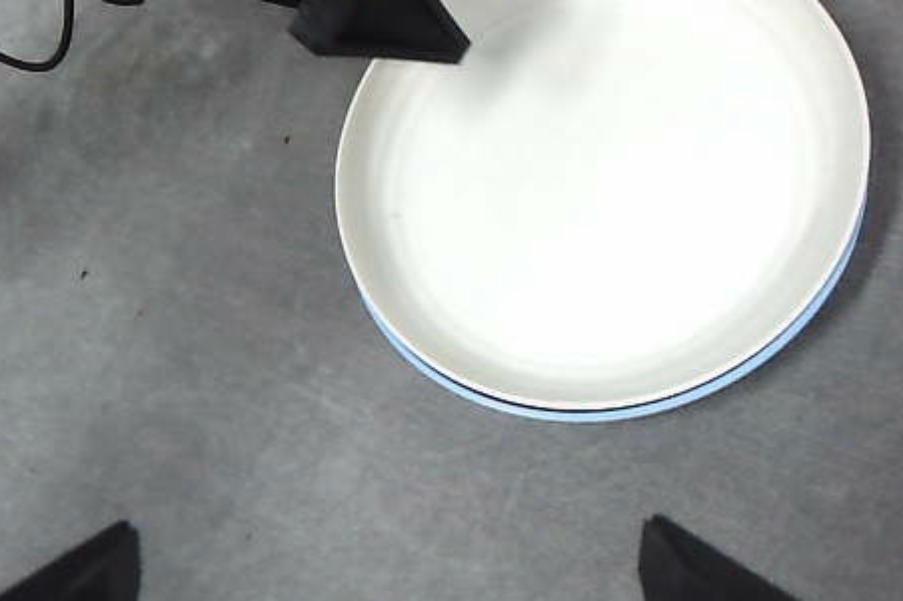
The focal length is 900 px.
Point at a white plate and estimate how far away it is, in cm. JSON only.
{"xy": [606, 156], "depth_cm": 37.9}
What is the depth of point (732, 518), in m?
0.32
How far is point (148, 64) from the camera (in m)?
0.48
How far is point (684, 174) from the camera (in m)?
0.36
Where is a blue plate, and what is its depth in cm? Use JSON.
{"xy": [438, 378], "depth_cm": 35.7}
